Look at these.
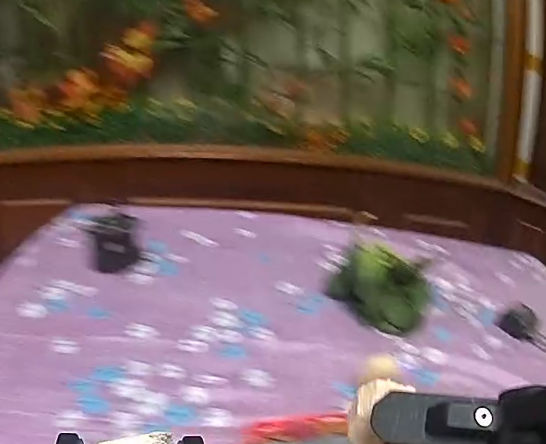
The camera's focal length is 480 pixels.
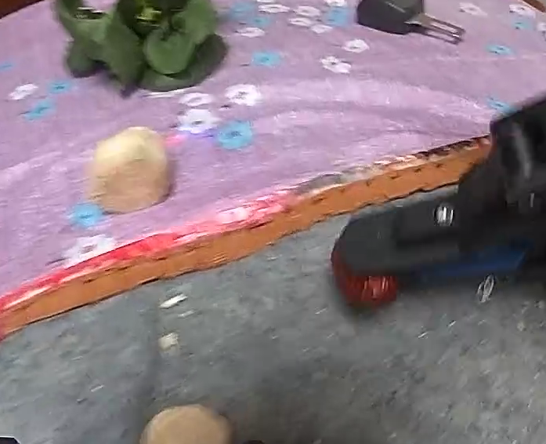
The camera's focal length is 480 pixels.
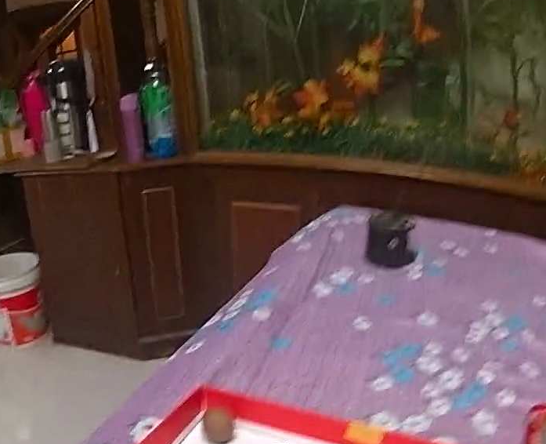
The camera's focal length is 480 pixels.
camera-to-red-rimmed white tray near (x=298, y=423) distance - 0.32 m.
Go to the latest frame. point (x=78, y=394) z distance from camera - 1.49 m.
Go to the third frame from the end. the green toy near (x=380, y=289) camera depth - 0.53 m.
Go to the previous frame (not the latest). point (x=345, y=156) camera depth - 0.25 m.
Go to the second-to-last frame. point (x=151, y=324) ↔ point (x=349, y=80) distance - 0.21 m.
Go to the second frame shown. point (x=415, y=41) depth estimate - 0.36 m.
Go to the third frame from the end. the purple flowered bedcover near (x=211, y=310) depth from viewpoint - 0.52 m.
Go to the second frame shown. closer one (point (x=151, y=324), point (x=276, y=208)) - Point (x=151, y=324).
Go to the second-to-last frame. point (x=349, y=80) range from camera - 0.31 m.
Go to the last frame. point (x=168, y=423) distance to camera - 0.29 m.
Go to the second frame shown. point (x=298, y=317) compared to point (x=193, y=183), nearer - Point (x=298, y=317).
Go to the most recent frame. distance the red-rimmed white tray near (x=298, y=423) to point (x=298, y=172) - 1.25 m.
